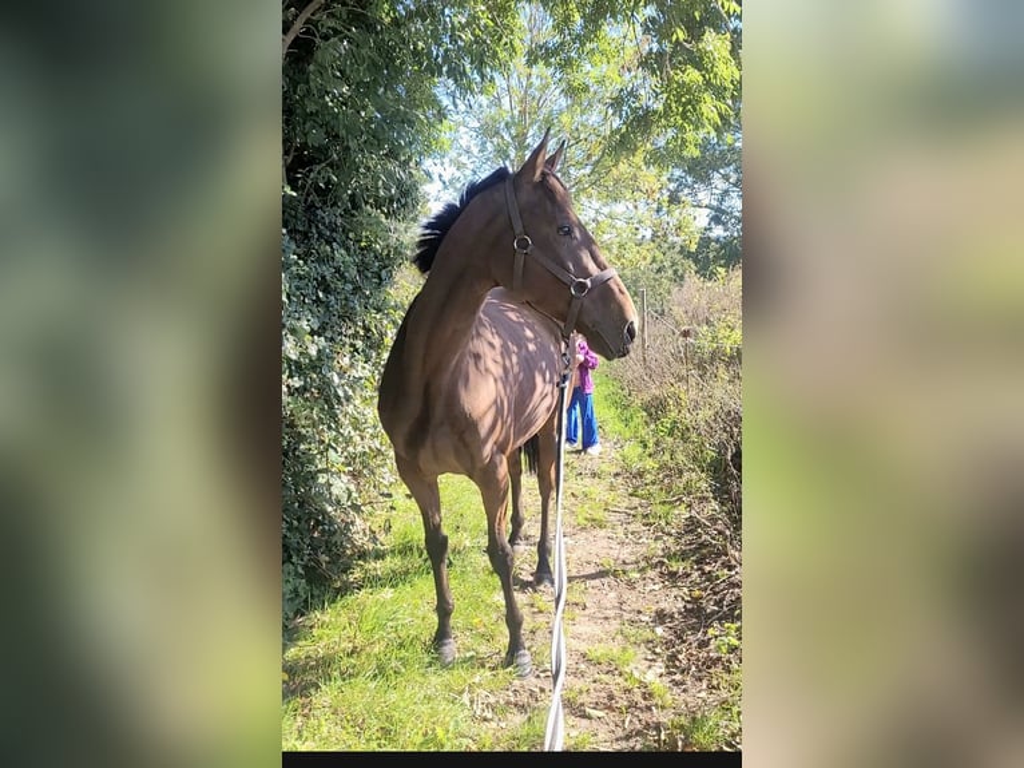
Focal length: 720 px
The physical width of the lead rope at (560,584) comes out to 0.03 m.
